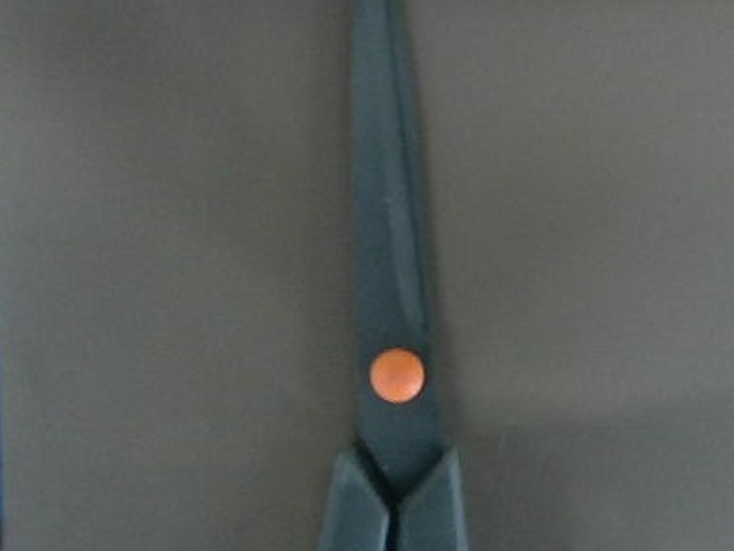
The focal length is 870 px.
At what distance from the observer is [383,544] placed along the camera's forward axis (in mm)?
170

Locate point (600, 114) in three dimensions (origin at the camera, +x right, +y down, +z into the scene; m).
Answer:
(0.046, -0.031, 0.169)

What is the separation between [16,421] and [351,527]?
0.07 meters

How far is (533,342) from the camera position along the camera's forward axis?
173mm

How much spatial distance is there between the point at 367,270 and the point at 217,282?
2.9 centimetres

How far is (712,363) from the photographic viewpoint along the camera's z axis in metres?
0.17

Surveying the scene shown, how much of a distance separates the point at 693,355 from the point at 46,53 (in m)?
0.14

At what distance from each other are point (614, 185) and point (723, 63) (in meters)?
0.03

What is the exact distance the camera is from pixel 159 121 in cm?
16.6

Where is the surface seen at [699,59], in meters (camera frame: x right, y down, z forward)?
(0.065, -0.042, 0.168)

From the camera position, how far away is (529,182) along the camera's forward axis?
169mm

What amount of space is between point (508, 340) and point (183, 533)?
75 millimetres

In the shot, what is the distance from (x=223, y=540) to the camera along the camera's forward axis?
0.17 metres

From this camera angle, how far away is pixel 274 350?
17.1 cm

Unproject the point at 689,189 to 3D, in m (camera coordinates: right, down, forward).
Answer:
(0.064, -0.017, 0.171)

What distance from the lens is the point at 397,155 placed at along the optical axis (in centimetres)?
16.6

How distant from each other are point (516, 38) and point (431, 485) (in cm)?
8.8

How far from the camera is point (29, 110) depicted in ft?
0.54
